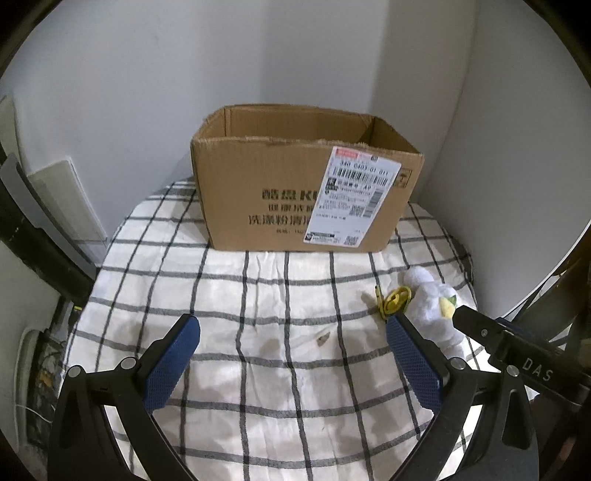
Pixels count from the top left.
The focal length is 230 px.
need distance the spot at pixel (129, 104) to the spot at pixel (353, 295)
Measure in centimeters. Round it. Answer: 49 cm.
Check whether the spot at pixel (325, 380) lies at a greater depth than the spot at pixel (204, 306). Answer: No.
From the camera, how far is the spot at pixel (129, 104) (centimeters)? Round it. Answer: 26 cm.
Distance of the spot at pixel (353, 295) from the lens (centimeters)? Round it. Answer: 27 cm.
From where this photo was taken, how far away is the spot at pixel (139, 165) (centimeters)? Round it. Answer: 37 cm.
